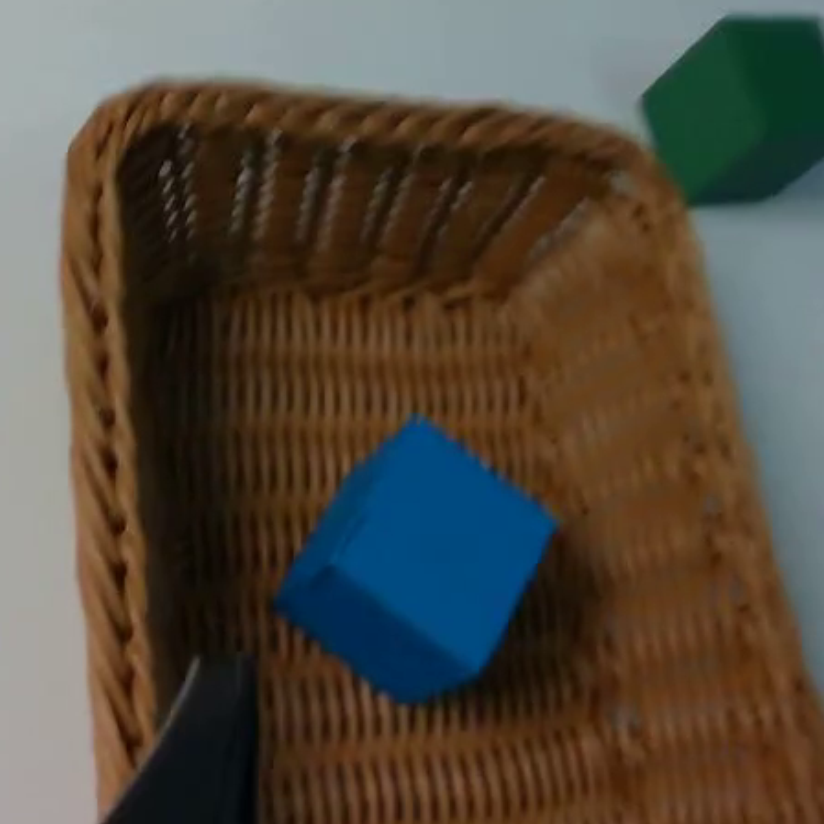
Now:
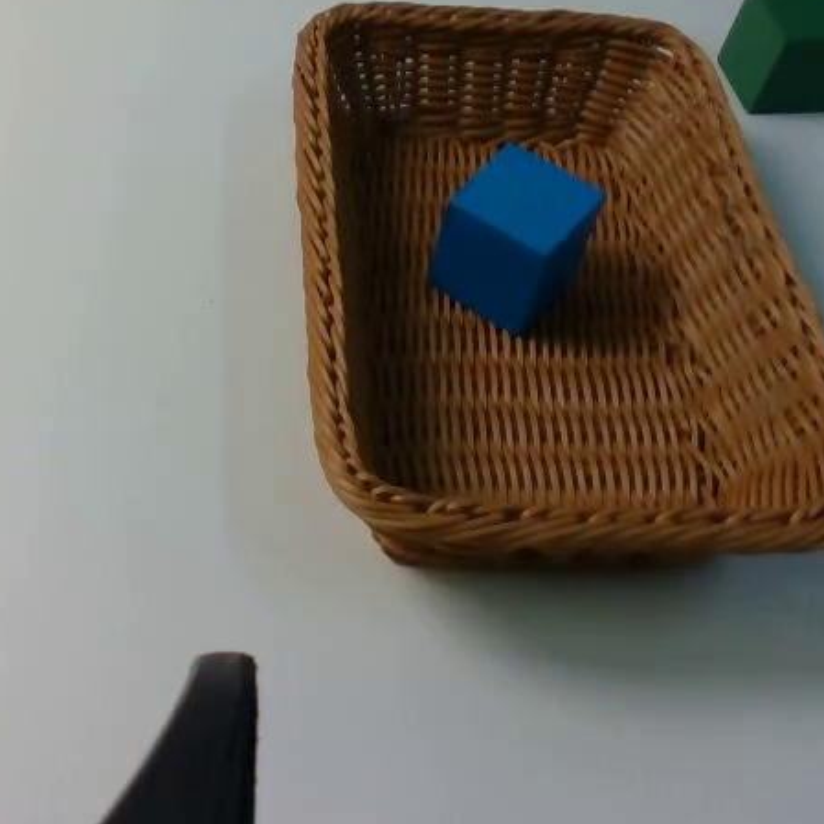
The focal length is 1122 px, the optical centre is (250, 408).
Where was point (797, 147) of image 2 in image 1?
[722, 276]
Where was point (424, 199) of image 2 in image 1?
[259, 418]
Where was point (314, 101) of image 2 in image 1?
[100, 335]
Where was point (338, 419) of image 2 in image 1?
out of view
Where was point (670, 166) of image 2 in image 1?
[607, 381]
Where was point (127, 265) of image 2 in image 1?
out of view
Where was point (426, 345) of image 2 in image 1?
[279, 725]
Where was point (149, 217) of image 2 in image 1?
out of view
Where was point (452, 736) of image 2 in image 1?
out of view
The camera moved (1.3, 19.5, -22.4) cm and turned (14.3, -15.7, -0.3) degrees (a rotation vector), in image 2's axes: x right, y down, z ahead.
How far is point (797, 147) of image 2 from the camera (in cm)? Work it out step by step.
In image 1: (722, 276)
Lens distortion: small
With the camera's turn undone = (722, 276) rotated by (-14.3, 15.7, 0.3) degrees = (1146, 565)
Shift in y = 565 - 147 = 418 px
Pixels from centre = 565 - 408 = 157 px
Depth = (focal length · move down - pixels from centre · move ahead) / shift = (1122 · 19.5 - 157 · (-22.4)) / 418 = (21879 - (-3516.8)) / 418 = 25395.8 / 418 = 60.8 cm
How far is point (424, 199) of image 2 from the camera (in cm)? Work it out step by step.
In image 1: (259, 418)
Lens distortion: small
With the camera's turn undone = (259, 418) rotated by (-14.3, 15.7, 0.3) degrees = (582, 714)
Shift in y = 714 - 199 = 515 px
Pixels from centre = 714 - 408 = 306 px
Depth = (focal length · move down - pixels from centre · move ahead) / shift = (1122 · 19.5 - 306 · (-22.4)) / 515 = (21879 - (-6854.4)) / 515 = 28733.4 / 515 = 55.8 cm
